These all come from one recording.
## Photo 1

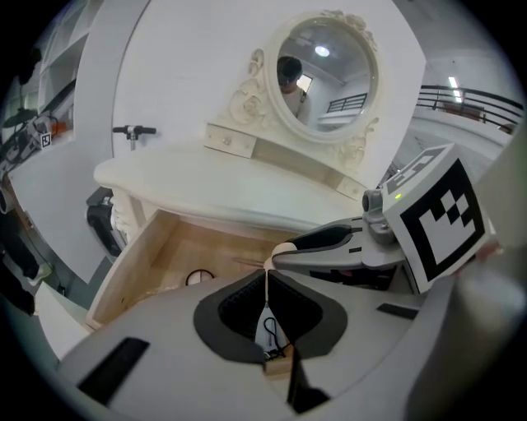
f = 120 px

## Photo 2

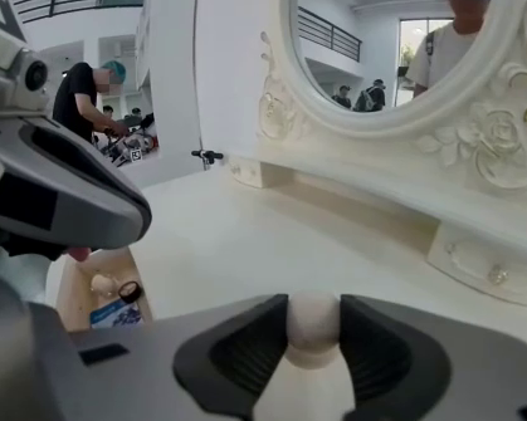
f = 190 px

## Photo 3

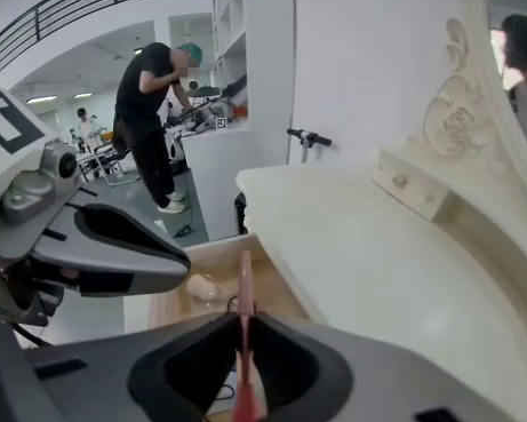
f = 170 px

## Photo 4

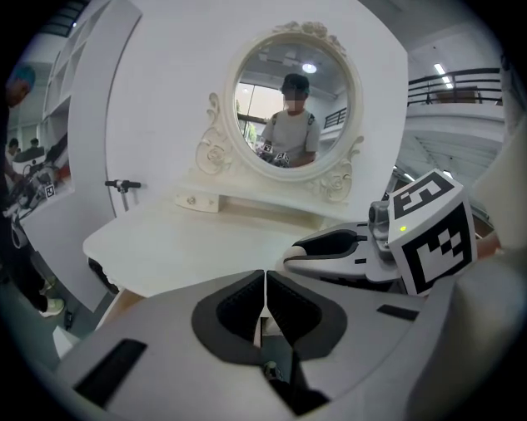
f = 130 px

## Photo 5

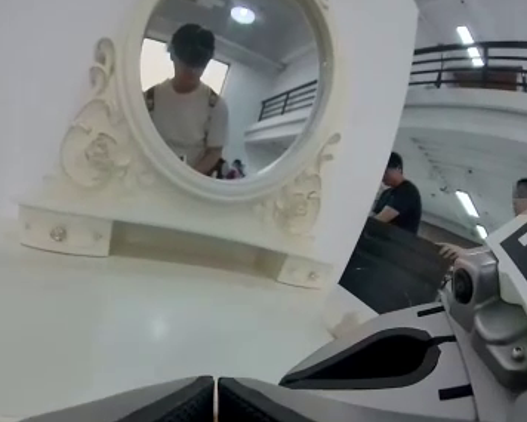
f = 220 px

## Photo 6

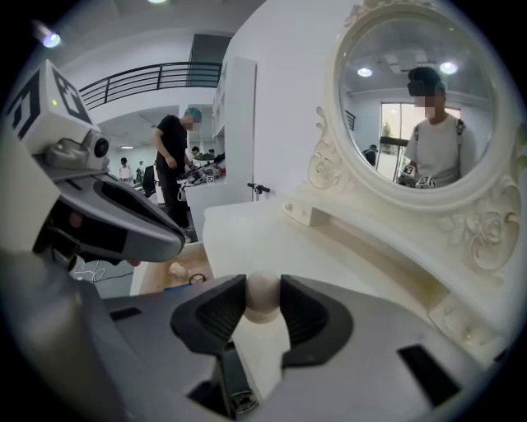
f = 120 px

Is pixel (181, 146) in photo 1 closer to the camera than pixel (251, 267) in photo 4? no
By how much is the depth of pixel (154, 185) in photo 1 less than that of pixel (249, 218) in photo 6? 298 mm
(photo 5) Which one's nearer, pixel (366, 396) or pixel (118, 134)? pixel (366, 396)
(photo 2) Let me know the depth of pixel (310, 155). 417 mm
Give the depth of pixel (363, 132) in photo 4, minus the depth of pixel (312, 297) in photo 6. 333 mm
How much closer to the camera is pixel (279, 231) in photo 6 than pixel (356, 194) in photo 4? 148 mm
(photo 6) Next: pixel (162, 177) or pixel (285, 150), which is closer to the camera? pixel (285, 150)
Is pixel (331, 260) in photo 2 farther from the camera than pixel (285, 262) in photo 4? yes
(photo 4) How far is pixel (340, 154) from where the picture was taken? 435 mm
